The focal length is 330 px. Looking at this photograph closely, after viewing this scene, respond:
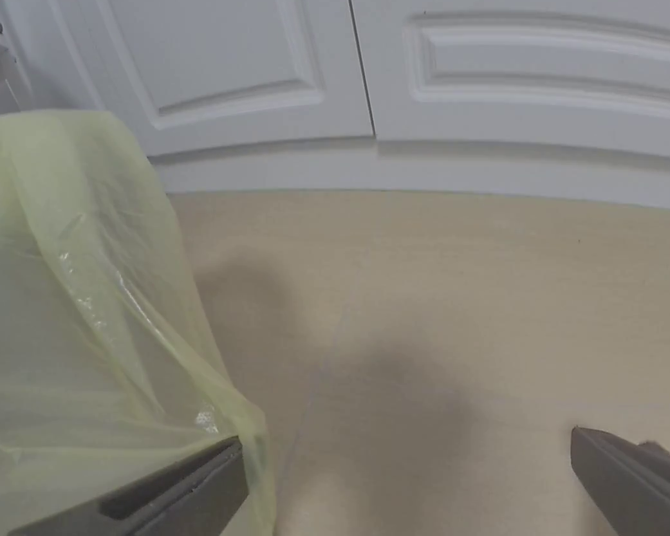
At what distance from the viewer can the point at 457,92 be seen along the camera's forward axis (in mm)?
298

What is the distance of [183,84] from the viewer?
0.410m

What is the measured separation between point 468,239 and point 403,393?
0.605ft

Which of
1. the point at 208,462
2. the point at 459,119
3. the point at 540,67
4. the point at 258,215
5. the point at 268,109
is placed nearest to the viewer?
the point at 208,462

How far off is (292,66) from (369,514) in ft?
1.392

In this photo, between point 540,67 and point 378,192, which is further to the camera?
point 378,192

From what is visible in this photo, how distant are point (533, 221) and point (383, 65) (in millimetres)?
237

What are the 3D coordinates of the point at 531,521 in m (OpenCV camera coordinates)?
(0.119, 0.168, 0.159)

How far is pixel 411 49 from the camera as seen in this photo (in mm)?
284

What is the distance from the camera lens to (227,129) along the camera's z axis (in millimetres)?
444

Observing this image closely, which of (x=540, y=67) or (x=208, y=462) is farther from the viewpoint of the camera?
(x=540, y=67)

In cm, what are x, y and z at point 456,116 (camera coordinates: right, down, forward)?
(12.3, -16.1, 31.7)

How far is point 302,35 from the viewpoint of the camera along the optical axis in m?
0.312

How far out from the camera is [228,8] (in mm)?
311

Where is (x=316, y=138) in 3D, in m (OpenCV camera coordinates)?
(-0.027, -0.163, 0.412)

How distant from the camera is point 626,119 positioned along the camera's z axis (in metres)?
0.234

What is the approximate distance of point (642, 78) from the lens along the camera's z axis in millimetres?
199

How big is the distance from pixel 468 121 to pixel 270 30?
23.5cm

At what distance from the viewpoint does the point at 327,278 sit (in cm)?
36.1

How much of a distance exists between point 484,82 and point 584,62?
0.098m

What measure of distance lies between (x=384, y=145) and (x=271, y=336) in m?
0.252

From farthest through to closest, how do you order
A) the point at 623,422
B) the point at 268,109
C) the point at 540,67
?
the point at 268,109 → the point at 540,67 → the point at 623,422

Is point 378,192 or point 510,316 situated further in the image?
point 378,192
